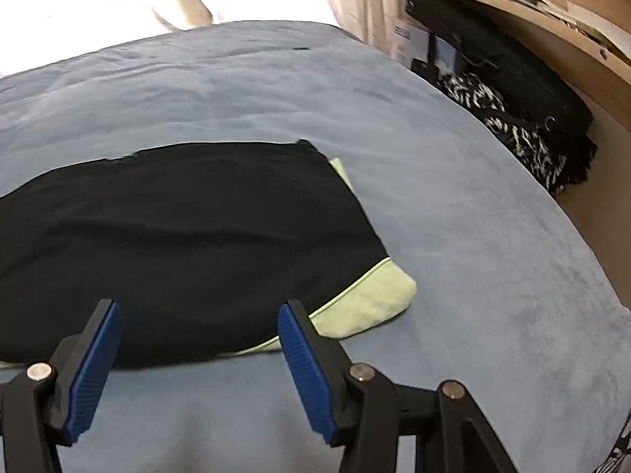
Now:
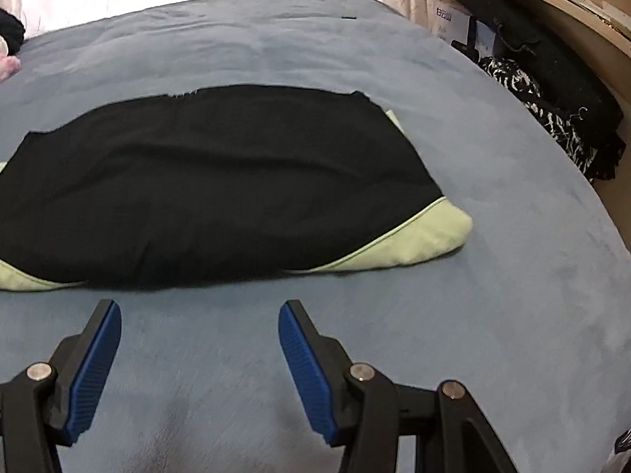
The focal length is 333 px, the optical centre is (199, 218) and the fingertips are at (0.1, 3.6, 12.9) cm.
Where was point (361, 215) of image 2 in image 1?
[296, 288]
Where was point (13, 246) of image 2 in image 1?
out of view
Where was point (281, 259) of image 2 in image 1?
[211, 341]
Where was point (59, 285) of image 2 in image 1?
[10, 365]
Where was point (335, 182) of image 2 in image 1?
[270, 253]
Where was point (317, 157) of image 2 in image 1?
[252, 226]
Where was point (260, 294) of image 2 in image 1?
[191, 377]
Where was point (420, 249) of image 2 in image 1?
[356, 321]
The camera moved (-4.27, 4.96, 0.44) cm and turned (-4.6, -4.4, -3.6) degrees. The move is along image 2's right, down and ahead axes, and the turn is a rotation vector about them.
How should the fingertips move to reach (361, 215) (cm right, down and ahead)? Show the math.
Match in image 1: (296, 288)
Lens distortion: too large to triangulate
Estimated depth ≈ 27.3 cm
Right of the camera ≈ 14.6 cm
Down from the camera ≈ -0.3 cm
From the fingertips = (right, down, depth) − fingertips = (14.6, -0.3, 27.3) − (0.1, 3.6, 12.9) = (14.5, -3.9, 14.4) cm
Between the fingers? no
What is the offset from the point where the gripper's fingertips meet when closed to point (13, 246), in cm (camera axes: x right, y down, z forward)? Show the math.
Match in image 1: out of view, so can't triangulate
Estimated depth ≈ 29.3 cm
Right of the camera ≈ -18.5 cm
Down from the camera ≈ 2.8 cm
From the fingertips = (right, down, depth) − fingertips = (-18.5, 2.8, 29.3) − (0.1, 3.6, 12.9) = (-18.6, -0.8, 16.4) cm
Between the fingers? no
